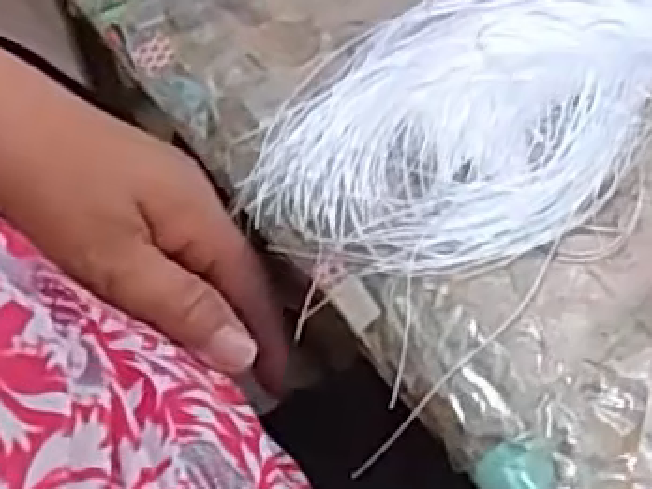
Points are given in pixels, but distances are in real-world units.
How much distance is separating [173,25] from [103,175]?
4.04 inches

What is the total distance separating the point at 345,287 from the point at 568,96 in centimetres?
10.3

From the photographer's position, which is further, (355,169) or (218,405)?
(355,169)

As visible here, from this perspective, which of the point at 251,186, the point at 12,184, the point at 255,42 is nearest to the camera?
the point at 12,184

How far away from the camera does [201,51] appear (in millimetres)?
399

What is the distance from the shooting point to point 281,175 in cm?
35.0

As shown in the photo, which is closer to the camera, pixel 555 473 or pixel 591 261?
pixel 555 473

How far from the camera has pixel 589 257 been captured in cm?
32.0

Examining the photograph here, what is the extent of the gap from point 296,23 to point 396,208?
0.107 metres

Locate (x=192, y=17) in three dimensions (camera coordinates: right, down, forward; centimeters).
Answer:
(-5.0, -8.5, 41.0)

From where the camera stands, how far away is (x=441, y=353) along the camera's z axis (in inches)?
11.87

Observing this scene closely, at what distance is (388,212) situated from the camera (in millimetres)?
333

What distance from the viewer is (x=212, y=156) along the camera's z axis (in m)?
0.370

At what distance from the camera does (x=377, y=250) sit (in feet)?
1.072

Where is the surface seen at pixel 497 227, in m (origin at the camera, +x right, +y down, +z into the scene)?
(0.054, -0.005, 0.327)

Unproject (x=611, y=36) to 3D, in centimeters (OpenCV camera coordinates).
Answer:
(9.9, -7.2, 36.4)

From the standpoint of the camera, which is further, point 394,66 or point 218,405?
point 394,66

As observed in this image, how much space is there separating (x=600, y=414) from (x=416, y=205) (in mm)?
90

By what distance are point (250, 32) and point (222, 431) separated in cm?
17.4

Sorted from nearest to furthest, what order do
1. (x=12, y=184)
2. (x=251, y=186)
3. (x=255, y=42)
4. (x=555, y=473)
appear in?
(x=555, y=473), (x=12, y=184), (x=251, y=186), (x=255, y=42)

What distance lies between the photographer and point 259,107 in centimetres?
37.2

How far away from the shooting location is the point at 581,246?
0.322 meters

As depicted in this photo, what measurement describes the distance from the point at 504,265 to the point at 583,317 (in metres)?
0.030
